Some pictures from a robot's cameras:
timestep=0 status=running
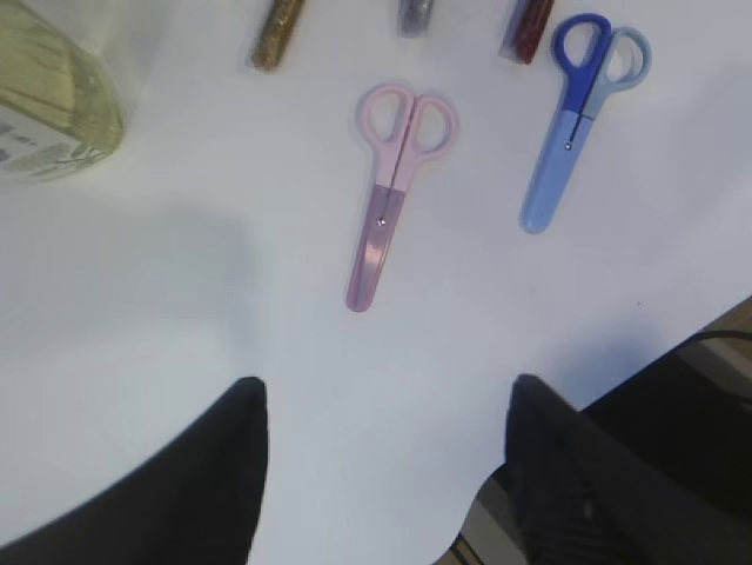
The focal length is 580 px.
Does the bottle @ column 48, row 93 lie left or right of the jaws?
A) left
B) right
A)
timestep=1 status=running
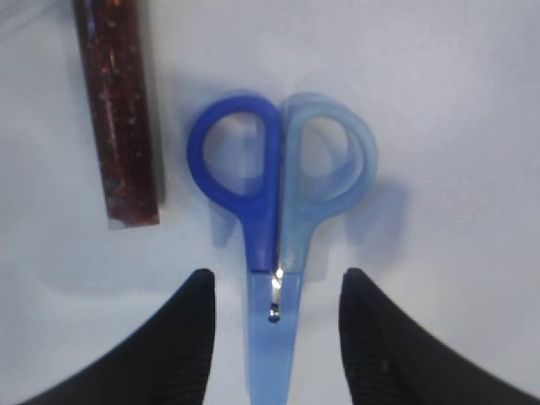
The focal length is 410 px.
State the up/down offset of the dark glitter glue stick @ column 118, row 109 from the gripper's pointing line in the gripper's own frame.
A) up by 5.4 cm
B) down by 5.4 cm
A)
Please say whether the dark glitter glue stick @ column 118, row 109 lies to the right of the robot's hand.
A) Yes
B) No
B)
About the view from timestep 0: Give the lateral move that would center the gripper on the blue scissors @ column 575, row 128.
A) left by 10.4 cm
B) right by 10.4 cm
B)
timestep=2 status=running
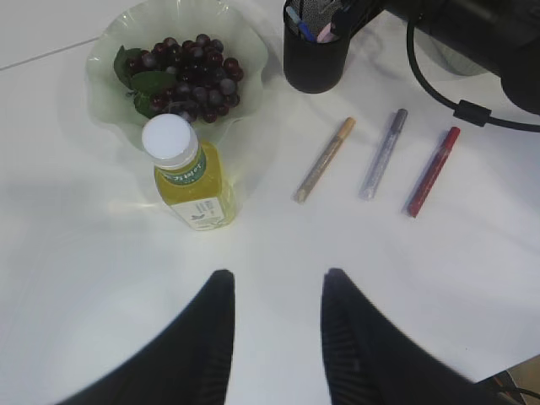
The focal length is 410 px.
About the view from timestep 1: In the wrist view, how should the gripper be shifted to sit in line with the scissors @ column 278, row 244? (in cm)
Left by 0.0 cm / up by 1.2 cm.
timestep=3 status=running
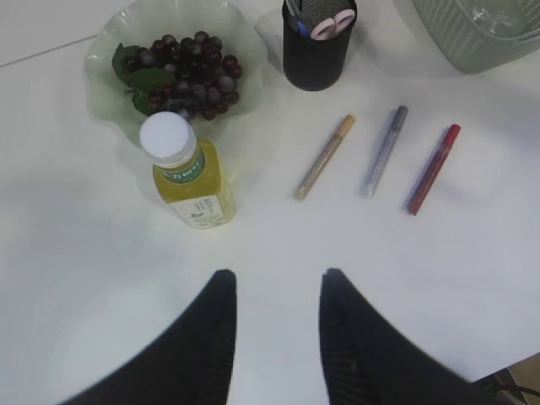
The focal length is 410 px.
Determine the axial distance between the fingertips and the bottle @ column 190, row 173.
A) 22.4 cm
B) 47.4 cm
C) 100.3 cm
A)
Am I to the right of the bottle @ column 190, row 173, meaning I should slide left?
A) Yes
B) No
A)
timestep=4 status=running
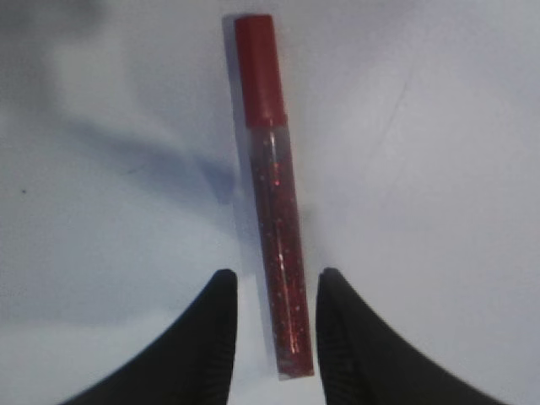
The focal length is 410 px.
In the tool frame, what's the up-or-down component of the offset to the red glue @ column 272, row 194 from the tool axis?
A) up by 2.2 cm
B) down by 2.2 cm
A)
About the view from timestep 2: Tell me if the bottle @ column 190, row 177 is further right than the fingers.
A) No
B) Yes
A)
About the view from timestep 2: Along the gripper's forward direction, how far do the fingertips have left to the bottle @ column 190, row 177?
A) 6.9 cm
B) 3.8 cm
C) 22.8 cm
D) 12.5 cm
C)
